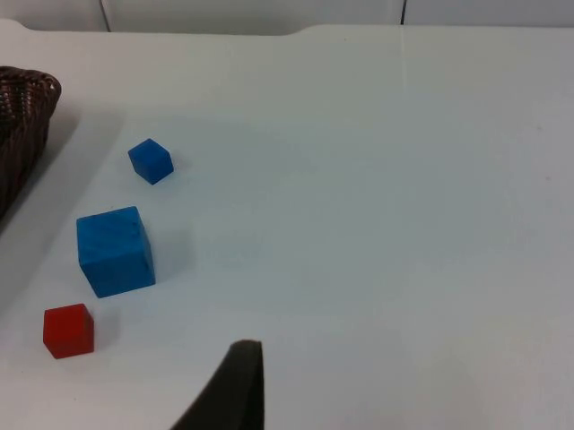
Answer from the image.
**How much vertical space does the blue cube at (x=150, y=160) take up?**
3.0 centimeters

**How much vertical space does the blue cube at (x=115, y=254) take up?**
5.0 centimeters

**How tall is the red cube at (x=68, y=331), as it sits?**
2.9 centimeters

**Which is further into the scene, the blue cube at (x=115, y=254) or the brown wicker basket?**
the brown wicker basket

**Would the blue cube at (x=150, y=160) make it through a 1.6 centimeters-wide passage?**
no

